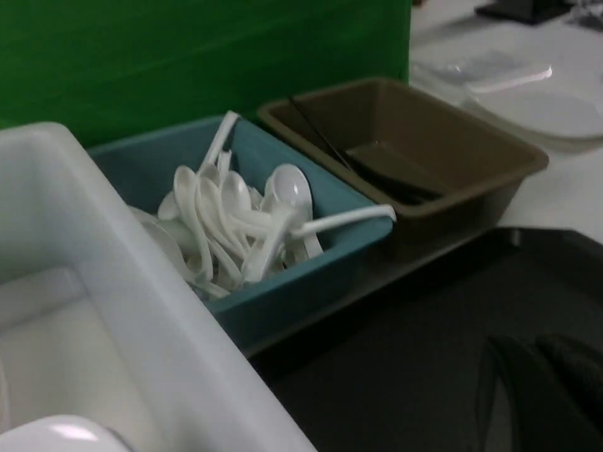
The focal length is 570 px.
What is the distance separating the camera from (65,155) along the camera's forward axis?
20.14 inches

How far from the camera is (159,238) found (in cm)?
56.1

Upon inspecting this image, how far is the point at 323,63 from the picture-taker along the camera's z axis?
79.8cm

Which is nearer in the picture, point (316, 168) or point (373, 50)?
point (316, 168)

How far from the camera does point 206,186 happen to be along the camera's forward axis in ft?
1.934

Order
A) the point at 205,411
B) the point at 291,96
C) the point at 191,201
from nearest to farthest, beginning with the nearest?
1. the point at 205,411
2. the point at 191,201
3. the point at 291,96

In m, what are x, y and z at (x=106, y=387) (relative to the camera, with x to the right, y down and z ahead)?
(-0.164, 0.135, 0.478)

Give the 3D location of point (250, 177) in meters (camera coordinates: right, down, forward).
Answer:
(-0.064, -0.060, 0.705)

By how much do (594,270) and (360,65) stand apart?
0.439 metres

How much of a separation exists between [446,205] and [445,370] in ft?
0.523

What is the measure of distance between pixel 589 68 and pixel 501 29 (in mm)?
313

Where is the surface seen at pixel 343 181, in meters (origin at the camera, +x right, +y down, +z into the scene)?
(0.045, -0.048, 0.599)

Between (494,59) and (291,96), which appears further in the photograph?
(494,59)

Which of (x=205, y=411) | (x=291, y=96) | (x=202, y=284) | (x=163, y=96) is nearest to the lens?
(x=205, y=411)

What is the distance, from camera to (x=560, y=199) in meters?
0.742

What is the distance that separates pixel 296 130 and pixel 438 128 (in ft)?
0.624

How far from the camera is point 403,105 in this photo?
808mm

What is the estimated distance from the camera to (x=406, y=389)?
0.479 meters

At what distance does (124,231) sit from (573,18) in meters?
1.499

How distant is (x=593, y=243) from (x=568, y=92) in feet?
1.807

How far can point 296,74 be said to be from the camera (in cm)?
77.7

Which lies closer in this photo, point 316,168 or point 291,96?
point 316,168

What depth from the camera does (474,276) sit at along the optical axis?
1.982ft
